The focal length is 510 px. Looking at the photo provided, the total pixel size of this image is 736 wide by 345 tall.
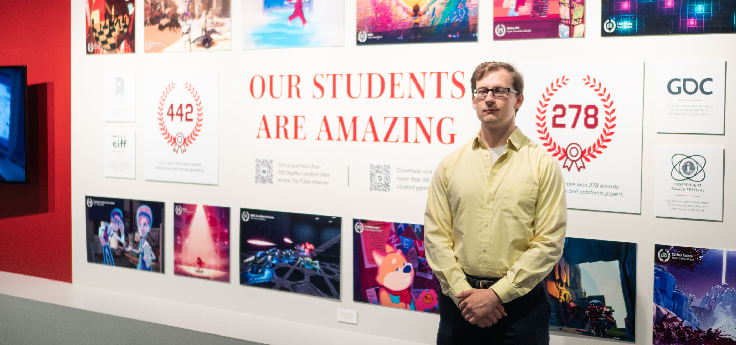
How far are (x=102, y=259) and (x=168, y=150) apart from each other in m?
1.03

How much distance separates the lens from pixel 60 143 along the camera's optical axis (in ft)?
12.8

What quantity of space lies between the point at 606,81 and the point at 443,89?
0.83m

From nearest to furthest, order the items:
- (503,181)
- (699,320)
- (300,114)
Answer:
(503,181) → (699,320) → (300,114)

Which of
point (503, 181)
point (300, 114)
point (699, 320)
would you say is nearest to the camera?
point (503, 181)

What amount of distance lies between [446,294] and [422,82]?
137 cm

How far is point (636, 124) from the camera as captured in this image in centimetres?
253

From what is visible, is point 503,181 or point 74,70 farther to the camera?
point 74,70

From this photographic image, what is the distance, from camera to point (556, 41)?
8.68 ft

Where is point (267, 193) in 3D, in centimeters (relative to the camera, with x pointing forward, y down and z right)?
(331, 13, -65)

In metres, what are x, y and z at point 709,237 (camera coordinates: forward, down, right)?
(2.44, 0.31, 1.63)

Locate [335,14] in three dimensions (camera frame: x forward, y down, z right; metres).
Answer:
(3.07, -0.95, -0.19)

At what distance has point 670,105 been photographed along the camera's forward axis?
2.48 meters

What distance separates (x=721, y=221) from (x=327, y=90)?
2178 millimetres

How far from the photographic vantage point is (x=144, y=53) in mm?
3609

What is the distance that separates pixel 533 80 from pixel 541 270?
1.20 meters

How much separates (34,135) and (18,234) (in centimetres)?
85

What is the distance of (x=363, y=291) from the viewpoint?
3.08 metres

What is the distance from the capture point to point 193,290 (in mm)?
3543

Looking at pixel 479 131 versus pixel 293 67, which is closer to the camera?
pixel 479 131

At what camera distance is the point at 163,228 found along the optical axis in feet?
11.8

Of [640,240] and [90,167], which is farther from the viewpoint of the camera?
[90,167]

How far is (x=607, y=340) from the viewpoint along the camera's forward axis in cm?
262
